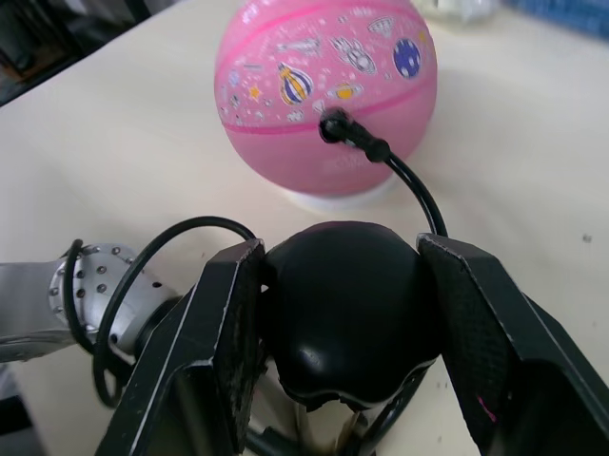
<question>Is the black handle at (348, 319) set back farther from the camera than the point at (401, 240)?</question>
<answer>No.</answer>
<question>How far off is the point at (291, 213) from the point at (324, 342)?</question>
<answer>26.8 centimeters.</answer>
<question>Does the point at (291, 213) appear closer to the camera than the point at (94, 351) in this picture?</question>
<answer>No.</answer>
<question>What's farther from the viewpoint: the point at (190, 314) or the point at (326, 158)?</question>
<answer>The point at (326, 158).</answer>
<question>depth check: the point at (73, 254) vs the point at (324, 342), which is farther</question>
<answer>The point at (73, 254).</answer>
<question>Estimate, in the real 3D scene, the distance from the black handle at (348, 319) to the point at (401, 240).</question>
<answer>3.1 centimeters.</answer>
